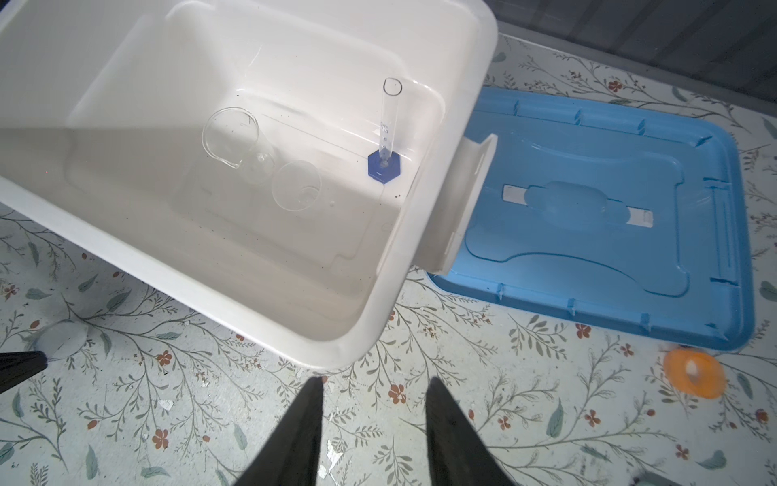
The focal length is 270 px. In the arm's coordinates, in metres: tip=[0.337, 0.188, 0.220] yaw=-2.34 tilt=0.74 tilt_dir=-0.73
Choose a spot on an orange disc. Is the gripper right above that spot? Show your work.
Orange disc: pixel (692, 368)
Spot straight below the gripper: (379, 343)
Error right in the image ≈ 0.313 m
Error up in the image ≈ -0.024 m
Image right, in the arm's axes = (cos(yaw), sin(yaw)) = (cos(-2.34), sin(-2.34)) = (-0.696, -0.718)
Image up, in the arm's axes = (-sin(yaw), cos(yaw)) = (0.718, -0.696)
Move = error right × image right + error up × image up = 0.313 × (-0.696, -0.718) + (-0.024) × (0.718, -0.696) = (-0.235, -0.208) m
Target = tip + move = (0.337, 0.188) + (-0.235, -0.208) = (0.102, -0.020) m
Distance to move = √((-0.235)² + (-0.208)²) = 0.314 m
Lined up (within 0.02 m)? 0.314 ≥ 0.02, so no
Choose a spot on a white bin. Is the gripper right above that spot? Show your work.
White bin: pixel (117, 78)
Spot straight below the gripper: (379, 343)
Error right in the image ≈ -0.240 m
Error up in the image ≈ 0.229 m
Image right, in the arm's axes = (cos(yaw), sin(yaw)) = (cos(-2.34), sin(-2.34)) = (-0.696, -0.718)
Image up, in the arm's axes = (-sin(yaw), cos(yaw)) = (0.718, -0.696)
Move = error right × image right + error up × image up = -0.240 × (-0.696, -0.718) + 0.229 × (0.718, -0.696) = (0.331, 0.013) m
Target = tip + move = (0.337, 0.188) + (0.331, 0.013) = (0.668, 0.201) m
Distance to move = √(0.331² + 0.013²) = 0.331 m
Lined up (within 0.02 m)? 0.331 ≥ 0.02, so no
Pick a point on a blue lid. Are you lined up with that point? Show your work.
Blue lid: pixel (605, 238)
Spot straight below the gripper: (379, 343)
Error right in the image ≈ 0.256 m
Error up in the image ≈ 0.101 m
Image right, in the arm's axes = (cos(yaw), sin(yaw)) = (cos(-2.34), sin(-2.34)) = (-0.696, -0.718)
Image up, in the arm's axes = (-sin(yaw), cos(yaw)) = (0.718, -0.696)
Move = error right × image right + error up × image up = 0.256 × (-0.696, -0.718) + 0.101 × (0.718, -0.696) = (-0.106, -0.254) m
Target = tip + move = (0.337, 0.188) + (-0.106, -0.254) = (0.231, -0.066) m
Distance to move = √((-0.106)² + (-0.254)²) = 0.275 m
Lined up (within 0.02 m)? 0.275 ≥ 0.02, so no
